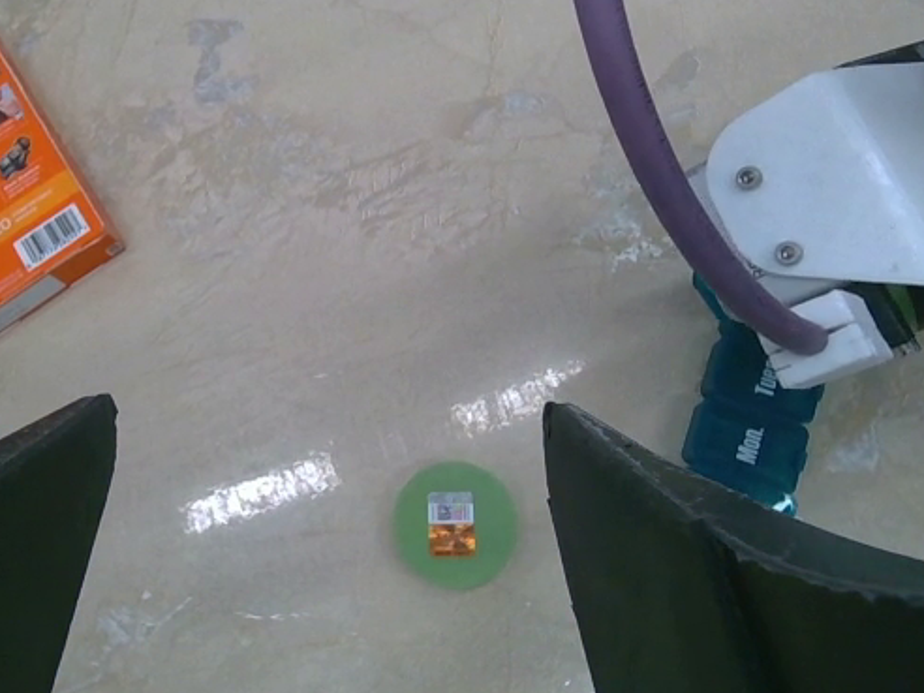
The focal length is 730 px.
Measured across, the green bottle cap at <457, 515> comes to 5.0 centimeters.
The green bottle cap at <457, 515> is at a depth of 29.1 centimeters.
